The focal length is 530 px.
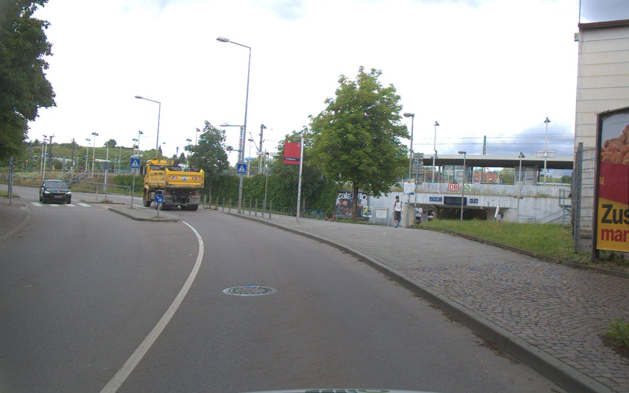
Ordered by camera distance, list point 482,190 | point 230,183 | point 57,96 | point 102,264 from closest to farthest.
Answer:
point 102,264 < point 57,96 < point 482,190 < point 230,183

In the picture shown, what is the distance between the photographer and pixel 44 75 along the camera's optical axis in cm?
2204

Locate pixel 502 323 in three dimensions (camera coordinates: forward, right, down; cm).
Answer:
(604, 209, 141)

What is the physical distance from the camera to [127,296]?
779 centimetres

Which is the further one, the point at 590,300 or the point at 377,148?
the point at 377,148

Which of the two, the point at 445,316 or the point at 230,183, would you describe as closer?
the point at 445,316

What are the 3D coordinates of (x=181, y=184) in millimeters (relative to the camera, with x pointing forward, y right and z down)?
(34567, -9002, -558)

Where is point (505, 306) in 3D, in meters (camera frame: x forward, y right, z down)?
(6.91, 2.43, 1.41)

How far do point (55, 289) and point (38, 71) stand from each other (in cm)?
1484

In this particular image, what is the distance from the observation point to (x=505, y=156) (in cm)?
6086

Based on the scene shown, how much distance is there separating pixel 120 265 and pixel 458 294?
6981 mm

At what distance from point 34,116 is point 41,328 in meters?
18.7

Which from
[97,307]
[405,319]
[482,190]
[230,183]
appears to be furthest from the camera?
[230,183]

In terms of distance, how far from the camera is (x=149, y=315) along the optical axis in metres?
6.65

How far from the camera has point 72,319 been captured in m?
6.43

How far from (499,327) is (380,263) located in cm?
537

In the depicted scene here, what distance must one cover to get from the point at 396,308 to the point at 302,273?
3.26 meters

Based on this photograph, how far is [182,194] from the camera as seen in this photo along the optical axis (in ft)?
116

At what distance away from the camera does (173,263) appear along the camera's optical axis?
1134cm

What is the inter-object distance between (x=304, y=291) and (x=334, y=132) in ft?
90.8

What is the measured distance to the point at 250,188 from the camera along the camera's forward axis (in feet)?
200

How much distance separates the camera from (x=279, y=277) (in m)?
9.70

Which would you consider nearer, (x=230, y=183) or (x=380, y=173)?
(x=380, y=173)
